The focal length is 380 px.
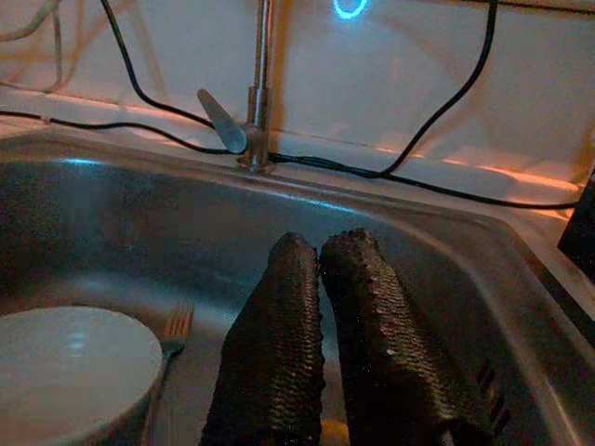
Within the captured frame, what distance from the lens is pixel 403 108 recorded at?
16.19 inches

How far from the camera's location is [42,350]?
0.321 metres

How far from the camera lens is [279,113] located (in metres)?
0.449

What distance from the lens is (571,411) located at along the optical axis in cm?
16.6

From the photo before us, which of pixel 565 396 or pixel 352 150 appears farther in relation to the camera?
pixel 352 150

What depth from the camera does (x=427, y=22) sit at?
1.213ft

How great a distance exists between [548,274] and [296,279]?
0.912 feet

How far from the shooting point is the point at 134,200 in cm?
40.7

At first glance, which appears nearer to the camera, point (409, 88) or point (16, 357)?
point (16, 357)

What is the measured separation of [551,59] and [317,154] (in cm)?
25.2

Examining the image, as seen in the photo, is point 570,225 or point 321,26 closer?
point 570,225

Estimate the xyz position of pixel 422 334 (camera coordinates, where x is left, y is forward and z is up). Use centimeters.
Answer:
(-2.1, 6.3, -2.0)

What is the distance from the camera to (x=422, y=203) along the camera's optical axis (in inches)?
15.47

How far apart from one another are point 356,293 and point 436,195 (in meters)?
0.371

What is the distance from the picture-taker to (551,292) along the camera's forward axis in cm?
25.4

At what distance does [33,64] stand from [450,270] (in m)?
0.564

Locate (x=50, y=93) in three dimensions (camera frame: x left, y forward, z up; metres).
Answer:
(0.334, 0.501, 0.168)

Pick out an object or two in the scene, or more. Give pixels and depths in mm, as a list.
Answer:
- bowl (70,367): 321 mm
- fork (176,325): 420 mm
